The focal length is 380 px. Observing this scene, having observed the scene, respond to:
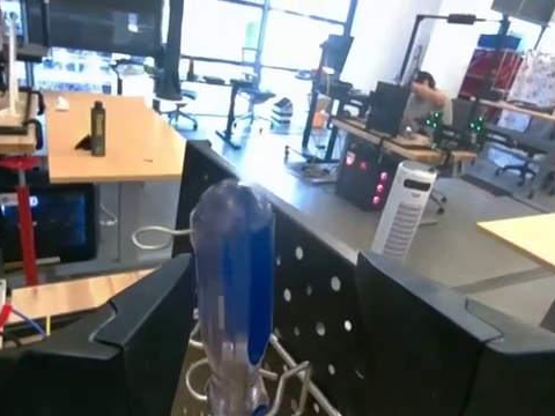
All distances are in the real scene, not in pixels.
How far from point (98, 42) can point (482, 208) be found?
430.1 cm

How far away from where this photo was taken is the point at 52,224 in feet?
6.064

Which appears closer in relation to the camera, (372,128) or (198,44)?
(372,128)

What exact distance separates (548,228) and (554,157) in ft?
11.962

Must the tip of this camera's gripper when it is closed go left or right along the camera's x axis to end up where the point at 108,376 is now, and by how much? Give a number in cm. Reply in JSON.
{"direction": "left", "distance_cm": 2.7}

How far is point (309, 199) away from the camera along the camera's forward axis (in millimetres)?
3574

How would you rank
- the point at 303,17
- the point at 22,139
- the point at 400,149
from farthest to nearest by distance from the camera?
the point at 303,17
the point at 400,149
the point at 22,139

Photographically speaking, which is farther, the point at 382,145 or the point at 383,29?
the point at 383,29

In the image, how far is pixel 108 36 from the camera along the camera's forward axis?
3483mm

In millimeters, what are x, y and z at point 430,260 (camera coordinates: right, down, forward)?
(1159, 400, 2942)

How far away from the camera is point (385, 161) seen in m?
3.418

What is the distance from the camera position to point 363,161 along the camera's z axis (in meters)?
3.573

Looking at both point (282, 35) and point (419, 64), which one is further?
point (282, 35)

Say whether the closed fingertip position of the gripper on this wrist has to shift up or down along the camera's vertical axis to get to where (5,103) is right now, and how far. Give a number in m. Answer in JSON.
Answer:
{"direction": "up", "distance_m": 0.577}

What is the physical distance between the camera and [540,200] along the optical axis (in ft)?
14.747

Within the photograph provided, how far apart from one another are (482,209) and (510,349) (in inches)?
182.99

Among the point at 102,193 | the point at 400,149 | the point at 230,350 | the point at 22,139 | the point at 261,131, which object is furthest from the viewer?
the point at 261,131

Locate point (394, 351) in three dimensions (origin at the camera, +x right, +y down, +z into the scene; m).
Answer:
(0.026, 0.032, 0.087)

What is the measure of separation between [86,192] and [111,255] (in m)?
0.418

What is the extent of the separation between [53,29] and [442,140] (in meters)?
3.682

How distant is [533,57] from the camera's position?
175.45 inches

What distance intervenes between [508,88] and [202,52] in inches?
140.54

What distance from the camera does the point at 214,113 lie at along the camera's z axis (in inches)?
167.60

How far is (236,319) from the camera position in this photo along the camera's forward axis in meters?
0.108

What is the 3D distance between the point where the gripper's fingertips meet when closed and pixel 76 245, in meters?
2.166

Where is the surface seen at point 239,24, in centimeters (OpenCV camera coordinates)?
(-41.4, -199.9, 406.6)

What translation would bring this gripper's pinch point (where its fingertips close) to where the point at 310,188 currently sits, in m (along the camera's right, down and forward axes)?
(0.320, -0.210, 3.710)
